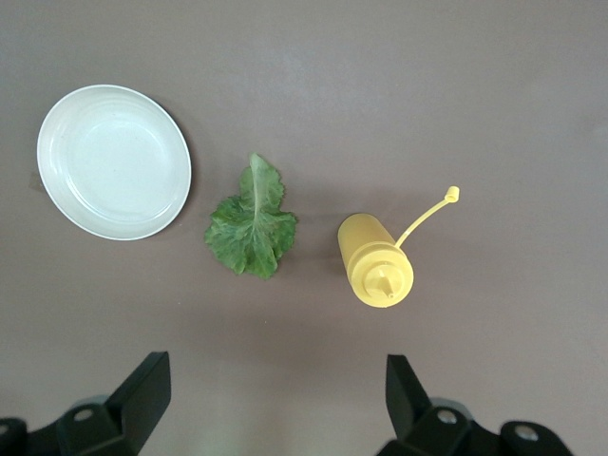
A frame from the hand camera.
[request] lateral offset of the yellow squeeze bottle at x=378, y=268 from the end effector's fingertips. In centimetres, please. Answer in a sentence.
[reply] The left-right offset of the yellow squeeze bottle at x=378, y=268 with respect to the end effector is 8.1cm right.
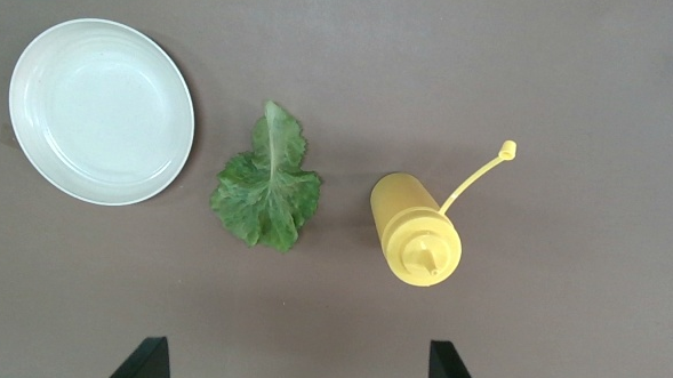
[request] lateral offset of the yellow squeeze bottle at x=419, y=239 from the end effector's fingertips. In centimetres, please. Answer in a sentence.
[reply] The left-right offset of the yellow squeeze bottle at x=419, y=239 with respect to the end effector is 8.1cm right.
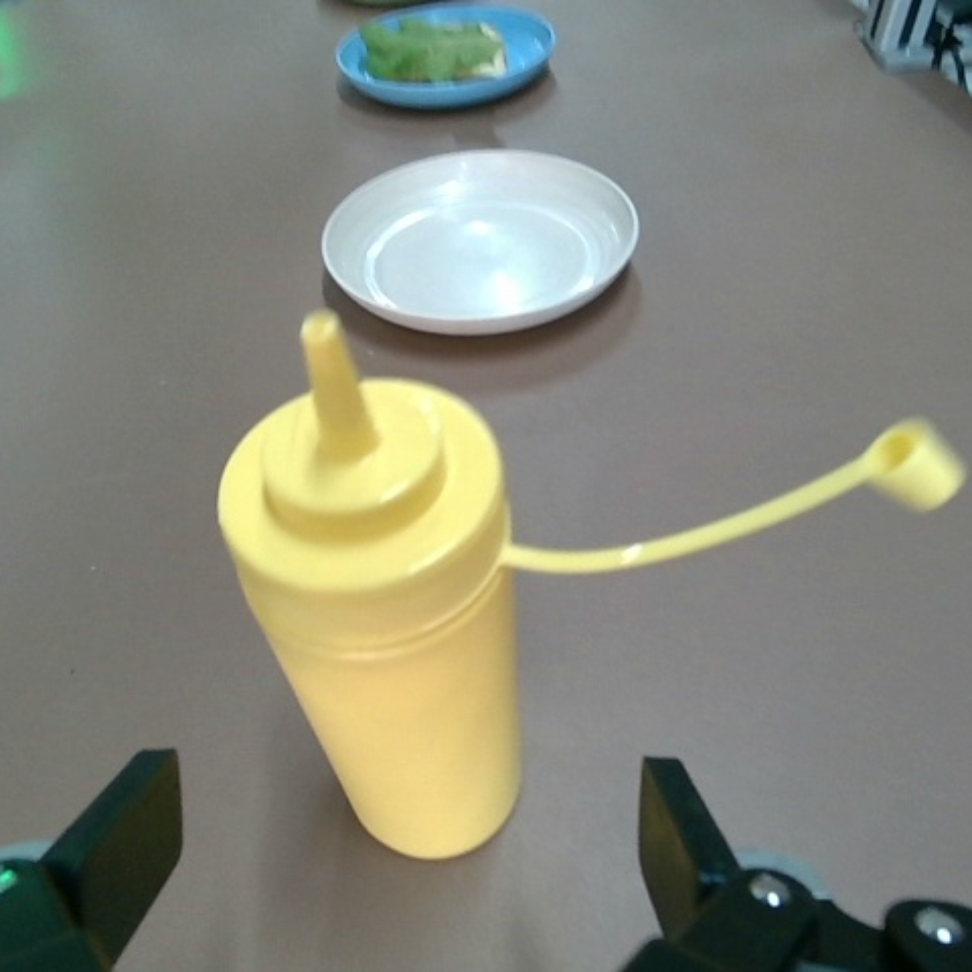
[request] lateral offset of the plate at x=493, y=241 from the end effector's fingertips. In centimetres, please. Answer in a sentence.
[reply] The left-right offset of the plate at x=493, y=241 with respect to the end effector is 3.0cm right.
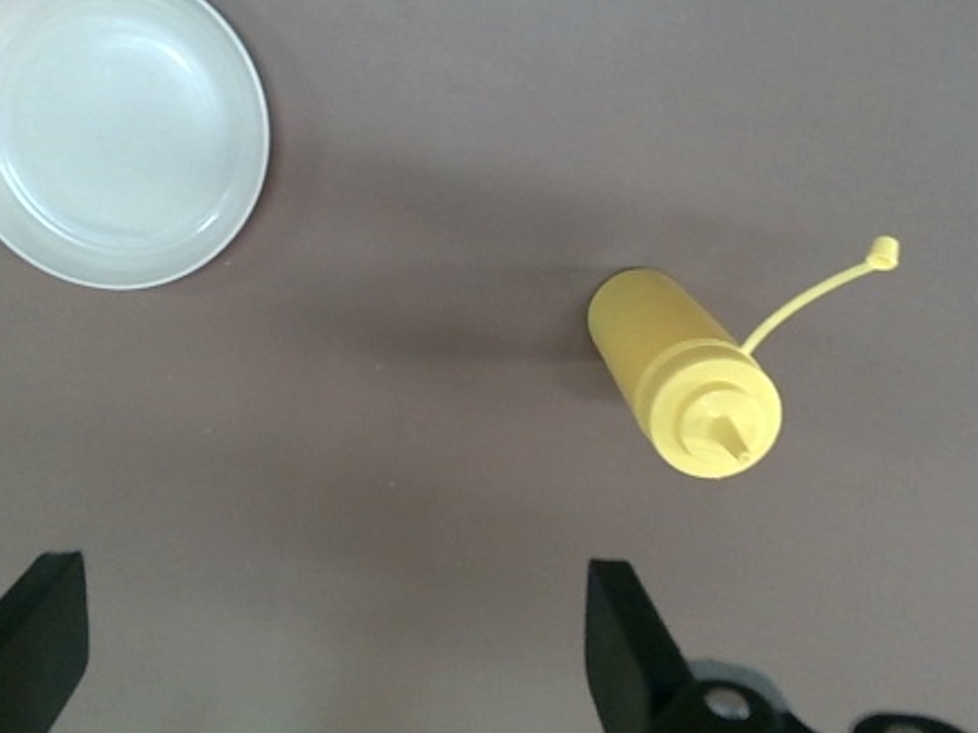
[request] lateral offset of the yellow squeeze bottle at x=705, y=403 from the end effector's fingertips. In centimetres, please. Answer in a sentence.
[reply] The left-right offset of the yellow squeeze bottle at x=705, y=403 with respect to the end effector is 14.3cm right.
